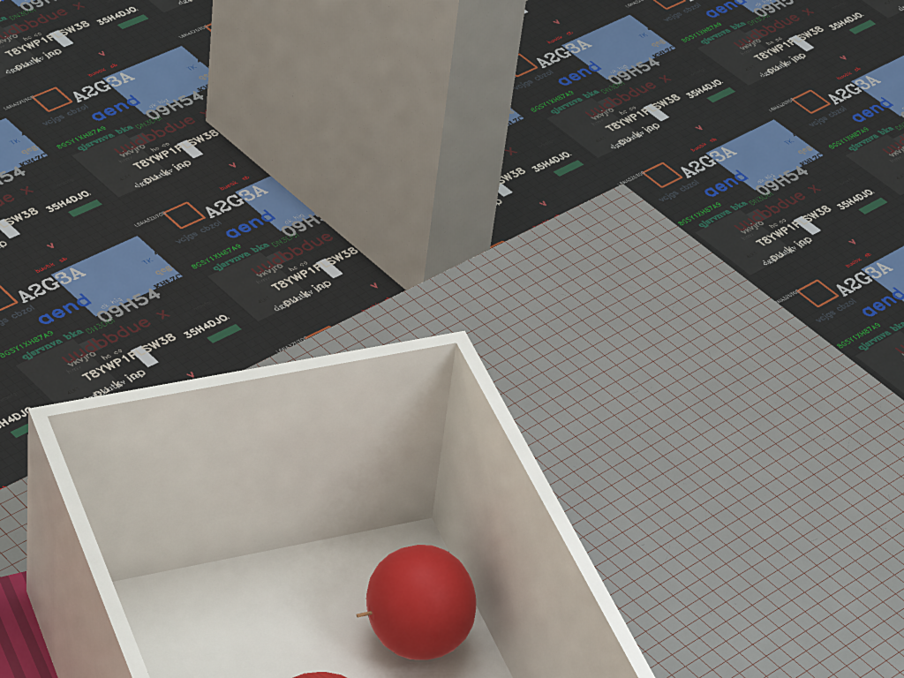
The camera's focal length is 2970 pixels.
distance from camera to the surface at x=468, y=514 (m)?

2.02 meters.

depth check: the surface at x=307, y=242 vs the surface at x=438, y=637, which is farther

The surface at x=307, y=242.

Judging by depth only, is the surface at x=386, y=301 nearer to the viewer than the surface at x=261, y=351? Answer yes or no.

Yes.

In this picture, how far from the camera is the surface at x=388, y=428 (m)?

2.02 meters.

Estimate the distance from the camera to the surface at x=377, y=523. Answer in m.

2.08 meters.

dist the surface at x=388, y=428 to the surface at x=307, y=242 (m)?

1.69 meters.

